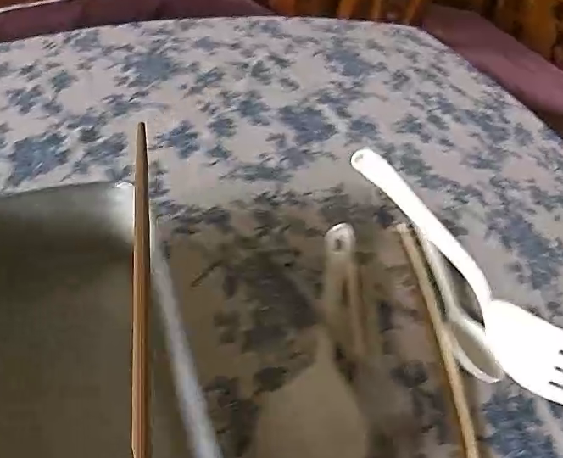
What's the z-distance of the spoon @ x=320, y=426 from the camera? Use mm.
227 millimeters
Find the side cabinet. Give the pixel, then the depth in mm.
This image doesn't seem to have a side cabinet in it.
